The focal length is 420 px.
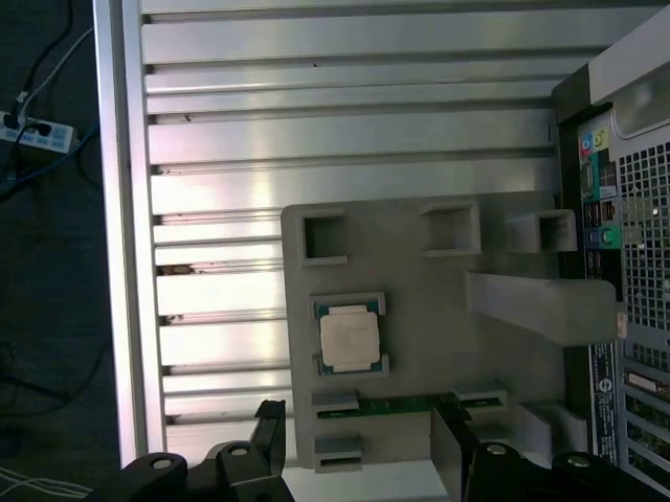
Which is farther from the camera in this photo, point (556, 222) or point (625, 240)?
point (556, 222)

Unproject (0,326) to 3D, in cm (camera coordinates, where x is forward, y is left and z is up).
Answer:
(112.4, 91.9, -19.4)

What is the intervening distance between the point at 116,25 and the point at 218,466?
349mm

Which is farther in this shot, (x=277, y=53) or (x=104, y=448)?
(x=104, y=448)

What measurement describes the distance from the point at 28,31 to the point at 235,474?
4.792 ft

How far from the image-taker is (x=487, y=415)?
0.33 meters

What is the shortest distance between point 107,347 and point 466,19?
1170 millimetres

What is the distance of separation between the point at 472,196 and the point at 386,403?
0.17m

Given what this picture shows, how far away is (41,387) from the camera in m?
1.13

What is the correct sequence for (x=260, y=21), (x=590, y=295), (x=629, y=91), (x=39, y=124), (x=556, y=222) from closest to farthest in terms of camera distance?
(x=590, y=295) < (x=629, y=91) < (x=556, y=222) < (x=260, y=21) < (x=39, y=124)

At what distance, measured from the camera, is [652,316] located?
25.6 centimetres

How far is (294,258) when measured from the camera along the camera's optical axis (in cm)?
32.0

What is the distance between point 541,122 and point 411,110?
0.11 metres

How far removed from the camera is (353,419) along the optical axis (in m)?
0.32

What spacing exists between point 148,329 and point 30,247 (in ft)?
3.46

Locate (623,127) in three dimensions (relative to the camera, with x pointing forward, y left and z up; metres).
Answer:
(0.268, -0.189, 0.085)

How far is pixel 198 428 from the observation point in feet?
1.07

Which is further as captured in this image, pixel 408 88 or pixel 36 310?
pixel 36 310

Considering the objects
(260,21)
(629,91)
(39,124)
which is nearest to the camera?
(629,91)

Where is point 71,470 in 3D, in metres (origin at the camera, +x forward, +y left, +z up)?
(1.143, 0.735, -0.598)

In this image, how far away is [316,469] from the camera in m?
0.30

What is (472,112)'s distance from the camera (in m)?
0.33

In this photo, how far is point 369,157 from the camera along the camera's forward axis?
0.33 m
